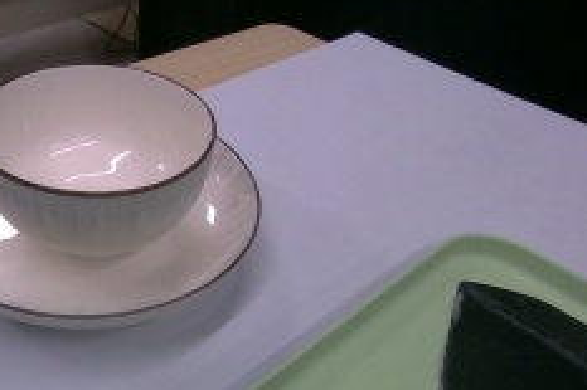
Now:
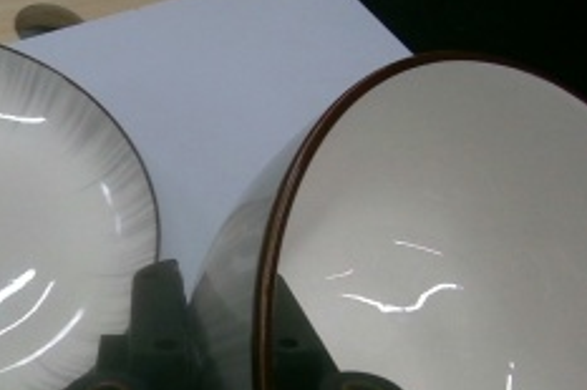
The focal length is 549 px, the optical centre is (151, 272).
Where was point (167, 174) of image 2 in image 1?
[261, 177]
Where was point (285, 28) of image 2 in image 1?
[343, 77]
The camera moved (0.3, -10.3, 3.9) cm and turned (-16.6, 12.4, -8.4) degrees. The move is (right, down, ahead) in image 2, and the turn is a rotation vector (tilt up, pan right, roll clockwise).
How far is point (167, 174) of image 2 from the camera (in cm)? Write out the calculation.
Same point in image 1: (261, 177)
Lens distortion: small
Corrected for the turn = (261, 177) rotated by (16.6, -12.4, 8.4) degrees = (171, 14)
Disparity in y = 14 - 174 = -160 px
Pixels from centre = 14 - 272 = -258 px
Depth = (focal length * move down - pixels from centre * move ahead) / disparity = (549 * (-10.3) - (-258) * 3.9) / (-160) = (-5654.7 - (-1006.2)) / (-160) = -4648.5 / (-160) = 29.1 cm
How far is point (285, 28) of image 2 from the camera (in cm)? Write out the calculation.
Same point in image 1: (343, 77)
Lens distortion: small
Corrected for the turn = (343, 77) rotated by (16.6, -12.4, 8.4) degrees = (276, -83)
Disparity in y = -83 - 28 = -111 px
Pixels from centre = -83 - 272 = -355 px
Depth = (focal length * move down - pixels from centre * move ahead) / disparity = (549 * (-10.3) - (-355) * 3.9) / (-111) = (-5654.7 - (-1384.5)) / (-111) = -4270.2 / (-111) = 38.5 cm
